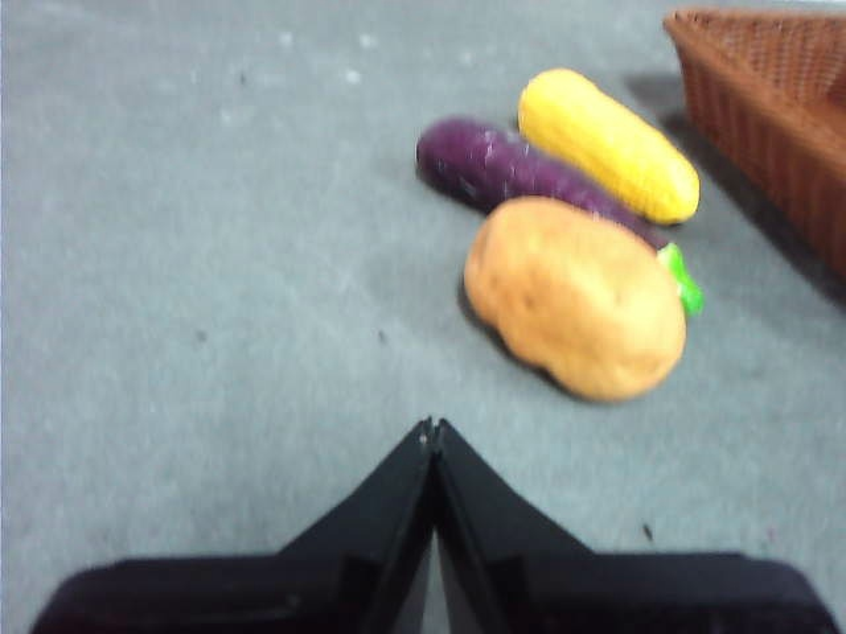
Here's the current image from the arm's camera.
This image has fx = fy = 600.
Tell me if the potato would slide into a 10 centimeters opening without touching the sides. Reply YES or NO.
YES

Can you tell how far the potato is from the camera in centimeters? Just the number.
21.0

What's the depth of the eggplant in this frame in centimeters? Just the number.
30.1

